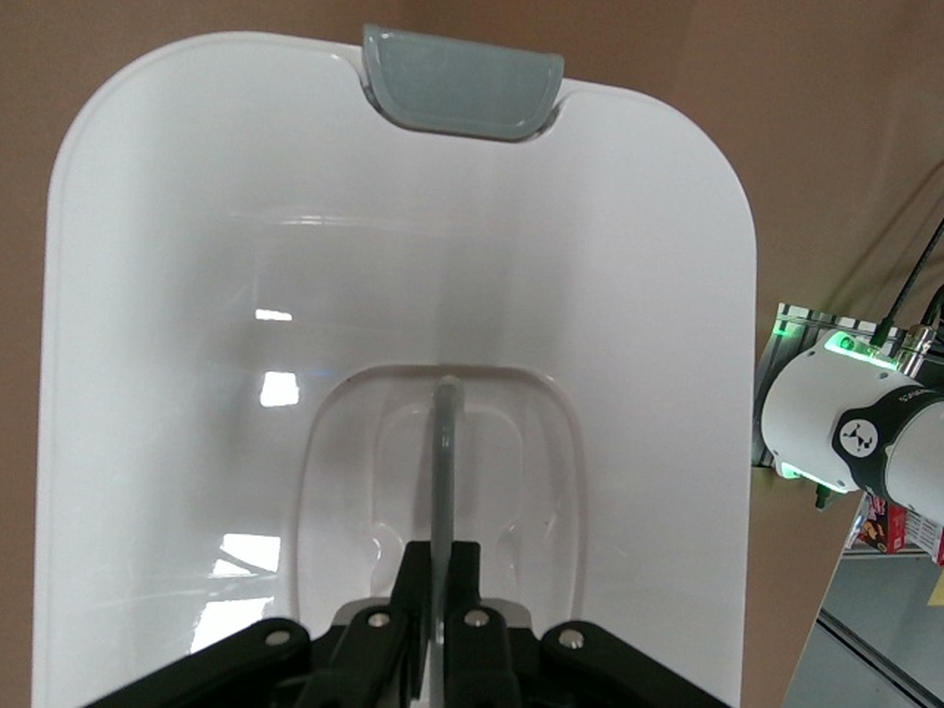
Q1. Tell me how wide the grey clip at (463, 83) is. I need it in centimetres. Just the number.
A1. 2.6

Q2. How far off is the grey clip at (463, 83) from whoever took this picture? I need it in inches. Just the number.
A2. 6.5

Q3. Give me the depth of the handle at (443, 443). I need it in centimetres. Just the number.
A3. 17.1

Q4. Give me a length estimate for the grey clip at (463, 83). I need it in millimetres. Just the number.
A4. 56

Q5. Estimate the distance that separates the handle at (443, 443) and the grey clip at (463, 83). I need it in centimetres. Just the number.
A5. 10.6

